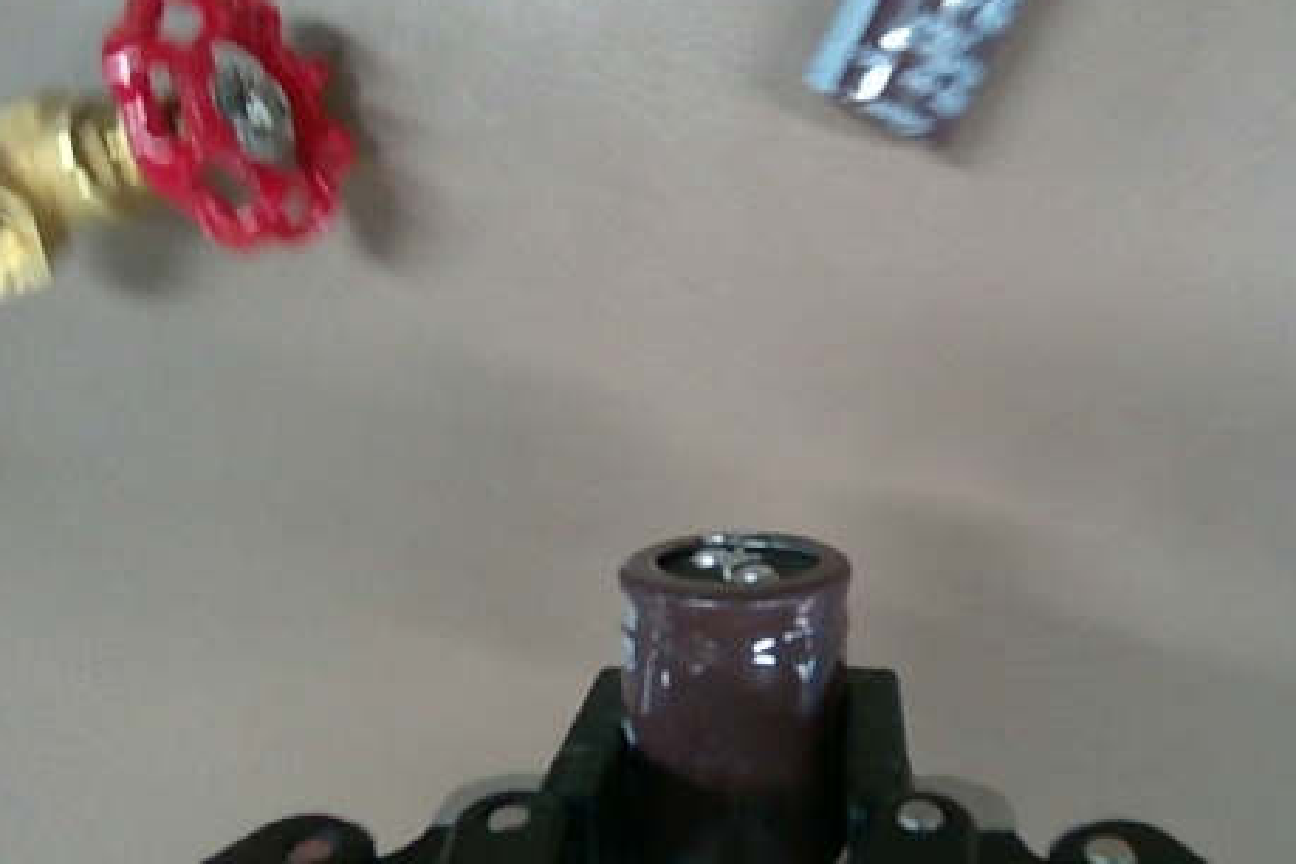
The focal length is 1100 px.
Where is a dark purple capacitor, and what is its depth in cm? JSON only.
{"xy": [735, 614], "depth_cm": 12.7}
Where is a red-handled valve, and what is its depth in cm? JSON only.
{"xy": [232, 139], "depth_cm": 19.2}
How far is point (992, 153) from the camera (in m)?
0.218
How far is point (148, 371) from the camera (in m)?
0.241
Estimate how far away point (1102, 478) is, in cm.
22.8
